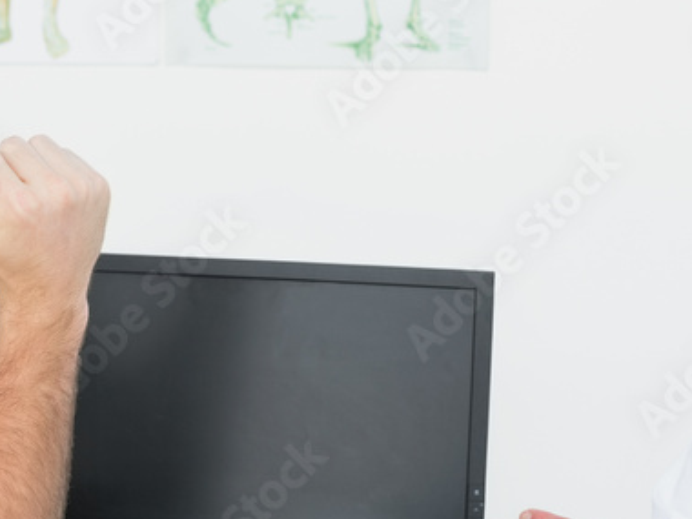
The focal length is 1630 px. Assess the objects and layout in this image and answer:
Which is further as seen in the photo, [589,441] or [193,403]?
[589,441]

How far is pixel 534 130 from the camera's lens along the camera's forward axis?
9.40 feet

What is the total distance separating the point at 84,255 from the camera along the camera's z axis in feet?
5.02

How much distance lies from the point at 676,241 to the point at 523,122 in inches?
13.2

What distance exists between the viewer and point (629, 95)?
9.33 ft

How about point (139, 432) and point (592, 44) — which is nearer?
point (139, 432)

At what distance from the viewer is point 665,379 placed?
285 centimetres

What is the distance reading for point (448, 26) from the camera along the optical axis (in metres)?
2.88

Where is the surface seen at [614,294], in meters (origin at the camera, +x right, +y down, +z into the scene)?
(0.47, 0.06, 2.86)

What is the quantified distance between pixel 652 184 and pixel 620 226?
9cm

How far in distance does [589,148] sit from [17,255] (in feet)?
5.10

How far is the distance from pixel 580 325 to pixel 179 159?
2.55ft

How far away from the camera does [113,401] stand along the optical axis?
2067 mm

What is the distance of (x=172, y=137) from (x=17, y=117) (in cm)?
31

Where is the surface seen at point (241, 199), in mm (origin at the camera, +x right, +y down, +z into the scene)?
(-188, -108, 2935)

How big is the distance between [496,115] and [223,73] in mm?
497

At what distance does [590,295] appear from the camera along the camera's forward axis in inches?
113

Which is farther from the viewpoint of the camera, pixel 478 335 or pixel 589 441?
pixel 589 441

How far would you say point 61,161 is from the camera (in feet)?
5.09

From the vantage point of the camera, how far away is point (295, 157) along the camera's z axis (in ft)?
9.57

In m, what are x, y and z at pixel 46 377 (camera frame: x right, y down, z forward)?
(-0.27, 0.11, 1.46)
